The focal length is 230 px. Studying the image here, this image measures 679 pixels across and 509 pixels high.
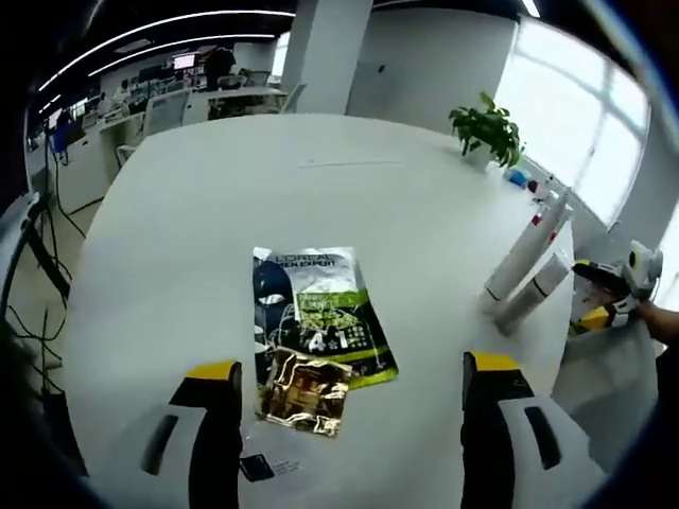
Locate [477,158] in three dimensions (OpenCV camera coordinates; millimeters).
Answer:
(615, -444, 837)

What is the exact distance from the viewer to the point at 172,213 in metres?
0.265

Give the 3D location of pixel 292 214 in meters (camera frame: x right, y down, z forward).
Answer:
(-0.075, -0.057, 0.311)

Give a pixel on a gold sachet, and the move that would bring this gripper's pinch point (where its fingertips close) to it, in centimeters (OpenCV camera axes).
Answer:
(302, 391), offset (-3.0, 5.7, 2.7)

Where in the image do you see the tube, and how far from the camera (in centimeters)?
(536, 292), 17.6 centimeters

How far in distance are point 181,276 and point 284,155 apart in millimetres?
367

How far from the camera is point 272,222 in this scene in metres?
0.292

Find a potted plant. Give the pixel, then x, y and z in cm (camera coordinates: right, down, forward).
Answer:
(488, 133), at (61.9, -52.4, 71.7)

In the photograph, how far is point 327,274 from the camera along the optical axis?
0.243 m

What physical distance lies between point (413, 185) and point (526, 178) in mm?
1029

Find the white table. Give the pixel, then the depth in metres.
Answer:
(350, 192), 0.387 metres

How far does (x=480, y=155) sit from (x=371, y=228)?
0.869 metres

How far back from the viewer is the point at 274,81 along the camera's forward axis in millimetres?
3208

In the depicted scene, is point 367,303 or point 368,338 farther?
point 367,303

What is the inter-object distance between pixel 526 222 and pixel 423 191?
1.378ft

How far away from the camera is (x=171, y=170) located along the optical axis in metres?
0.355

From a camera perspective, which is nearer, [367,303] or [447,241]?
[367,303]

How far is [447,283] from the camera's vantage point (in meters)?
0.271

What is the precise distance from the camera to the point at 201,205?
11.40 inches

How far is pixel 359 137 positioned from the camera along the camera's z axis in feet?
2.258

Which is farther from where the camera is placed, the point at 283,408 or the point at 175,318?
the point at 175,318
